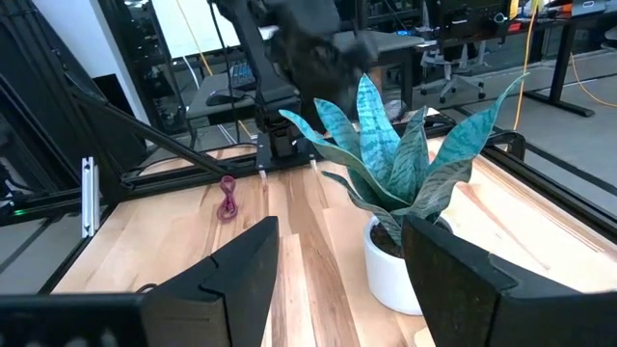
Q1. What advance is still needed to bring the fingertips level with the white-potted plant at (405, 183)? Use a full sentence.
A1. The approach depth from the fingertips to the white-potted plant at (405, 183) is about 6.2 inches.

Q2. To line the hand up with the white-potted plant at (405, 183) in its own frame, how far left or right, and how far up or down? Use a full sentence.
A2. To center the white-potted plant at (405, 183) on the tool axis, the gripper moves 2.7 inches to the right and 1.9 inches down.

